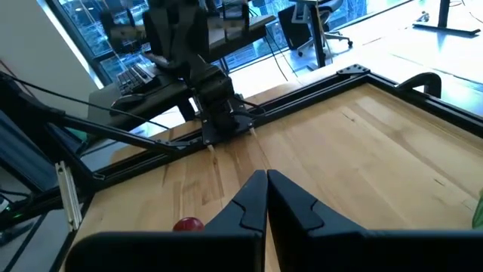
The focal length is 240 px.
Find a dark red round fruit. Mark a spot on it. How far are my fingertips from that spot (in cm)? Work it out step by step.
Where the fingertips would meet: at (269, 177), depth ~ 10.9 cm
Dark red round fruit: at (190, 224), depth ~ 36.4 cm
Ahead = object depth - fingertip depth = 36.4 - 10.9 = 25.5 cm
Right of the fingertips ~ -9.4 cm
Down from the fingertips ~ 11.4 cm
Distance = sqrt(ahead**2 + right**2 + down**2) = sqrt(25.5**2 + (-9.4)**2 + 11.4**2) = 29.5 cm
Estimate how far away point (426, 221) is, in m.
0.296
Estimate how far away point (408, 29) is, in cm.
287.7
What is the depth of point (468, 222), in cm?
28.0
